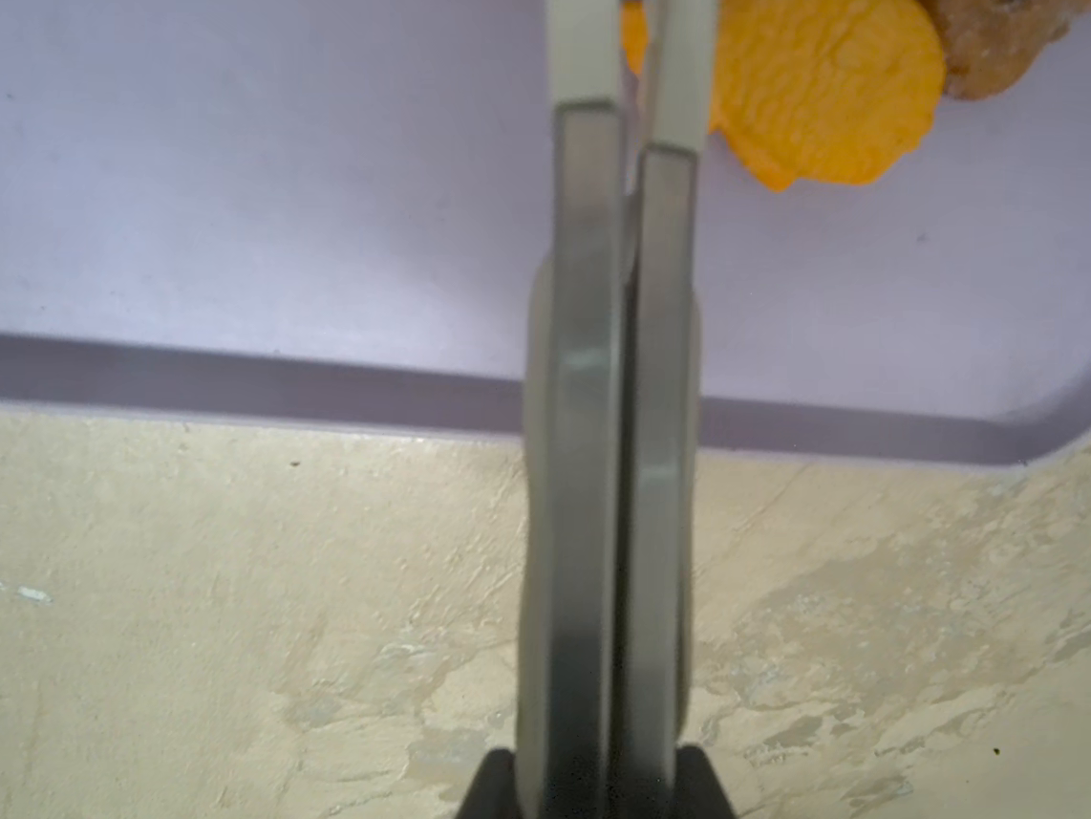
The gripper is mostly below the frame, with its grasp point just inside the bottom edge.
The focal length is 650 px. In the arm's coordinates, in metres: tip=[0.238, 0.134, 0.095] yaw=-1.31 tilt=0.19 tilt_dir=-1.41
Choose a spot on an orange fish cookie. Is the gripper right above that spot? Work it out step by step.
Orange fish cookie: at (829, 68)
Spot straight below the gripper: (538, 477)
Gap right in the image ≈ 0.055 m
Gap up in the image ≈ 0.089 m
Image right, in the arm's axes = (cos(yaw), sin(yaw)) = (cos(-1.31), sin(-1.31)) = (0.258, -0.966)
Image up, in the arm's axes = (-sin(yaw), cos(yaw)) = (0.966, 0.258)
Move = gap right × image right + gap up × image up = 0.055 × (0.258, -0.966) + 0.089 × (0.966, 0.258) = (0.100, -0.030) m
New position = tip + move = (0.238, 0.134) + (0.100, -0.030) = (0.338, 0.104) m
Length of the move = √(0.100² + (-0.030)²) = 0.104 m
Lined up (within 0.02 m)? 0.104 ≥ 0.02, so no
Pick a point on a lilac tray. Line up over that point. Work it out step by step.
Lilac tray: at (117, 136)
Spot straight below the gripper: (538, 477)
Gap right in the image ≈ -0.074 m
Gap up in the image ≈ 0.079 m
Image right, in the arm's axes = (cos(yaw), sin(yaw)) = (cos(-1.31), sin(-1.31)) = (0.258, -0.966)
Image up, in the arm's axes = (-sin(yaw), cos(yaw)) = (0.966, 0.258)
Move = gap right × image right + gap up × image up = -0.074 × (0.258, -0.966) + 0.079 × (0.966, 0.258) = (0.057, 0.092) m
New position = tip + move = (0.238, 0.134) + (0.057, 0.092) = (0.295, 0.226) m
Length of the move = √(0.057² + 0.092²) = 0.108 m
Lined up before moving (within 0.02 m)? 0.108 ≥ 0.02, so no
